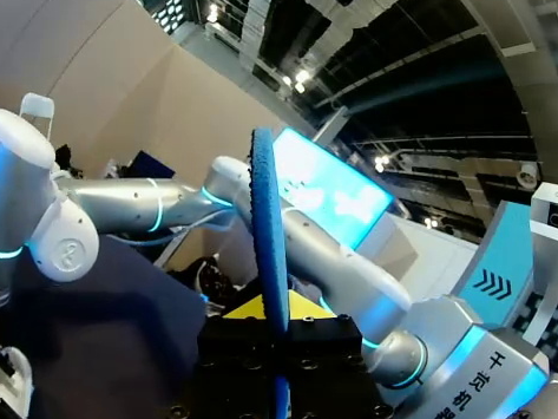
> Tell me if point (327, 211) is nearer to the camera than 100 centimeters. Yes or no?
No
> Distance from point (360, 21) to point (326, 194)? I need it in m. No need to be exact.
Approximately 4.33 meters
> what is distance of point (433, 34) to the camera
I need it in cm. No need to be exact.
Approximately 338 centimeters
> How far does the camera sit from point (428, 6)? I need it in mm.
Approximately 2844 millimeters
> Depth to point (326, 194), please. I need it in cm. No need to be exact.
Approximately 181 centimeters
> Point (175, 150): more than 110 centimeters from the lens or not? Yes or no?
Yes
